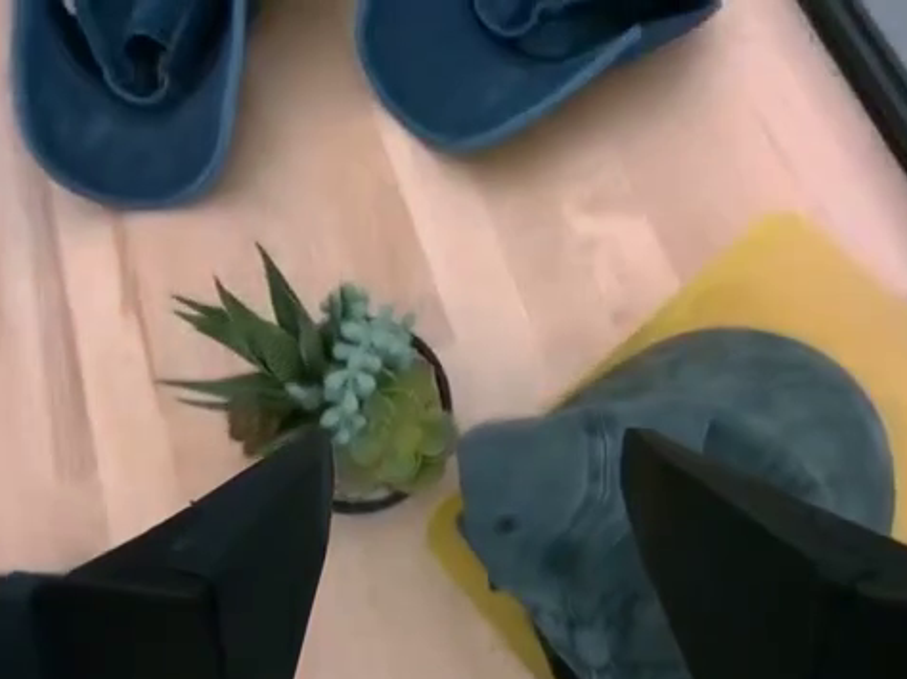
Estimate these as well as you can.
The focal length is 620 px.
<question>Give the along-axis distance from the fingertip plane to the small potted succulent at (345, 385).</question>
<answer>15.1 cm</answer>
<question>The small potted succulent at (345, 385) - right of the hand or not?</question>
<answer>no</answer>
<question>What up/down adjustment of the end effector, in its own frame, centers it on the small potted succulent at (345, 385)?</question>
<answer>5.4 cm down</answer>
